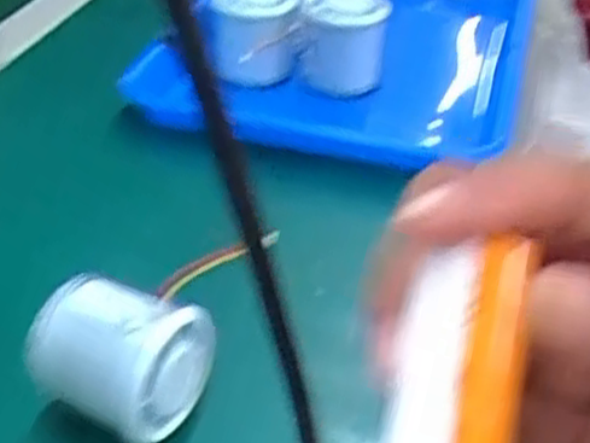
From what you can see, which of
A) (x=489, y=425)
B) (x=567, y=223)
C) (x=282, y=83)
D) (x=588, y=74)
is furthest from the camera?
(x=588, y=74)

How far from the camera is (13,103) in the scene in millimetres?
650

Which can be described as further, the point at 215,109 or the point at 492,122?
the point at 492,122

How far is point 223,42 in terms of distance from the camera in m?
0.643

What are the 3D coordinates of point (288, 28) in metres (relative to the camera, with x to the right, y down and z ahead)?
(-0.004, -0.130, 0.629)

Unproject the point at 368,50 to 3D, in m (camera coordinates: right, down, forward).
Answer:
(0.050, -0.116, 0.635)

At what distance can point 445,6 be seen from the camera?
31.52 inches

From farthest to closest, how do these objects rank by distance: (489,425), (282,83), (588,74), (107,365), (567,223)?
(588,74) → (282,83) → (107,365) → (567,223) → (489,425)

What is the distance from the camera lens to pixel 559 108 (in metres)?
0.893

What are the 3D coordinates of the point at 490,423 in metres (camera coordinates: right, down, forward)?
(0.038, 0.039, 0.186)

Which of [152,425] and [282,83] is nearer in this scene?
[152,425]

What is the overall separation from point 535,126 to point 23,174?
19.13 inches

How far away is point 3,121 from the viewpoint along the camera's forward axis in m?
0.657

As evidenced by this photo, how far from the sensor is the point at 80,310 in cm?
38.5

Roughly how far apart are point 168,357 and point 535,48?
0.549 m

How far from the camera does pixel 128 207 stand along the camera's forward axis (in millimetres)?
697

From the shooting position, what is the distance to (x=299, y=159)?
23.38 inches

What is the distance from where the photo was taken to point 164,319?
383 millimetres

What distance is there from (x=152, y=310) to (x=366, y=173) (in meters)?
0.234

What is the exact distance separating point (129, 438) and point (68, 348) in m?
0.044

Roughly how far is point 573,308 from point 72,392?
24.5 centimetres

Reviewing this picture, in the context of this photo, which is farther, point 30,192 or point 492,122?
point 492,122

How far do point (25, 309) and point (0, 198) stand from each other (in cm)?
8.4
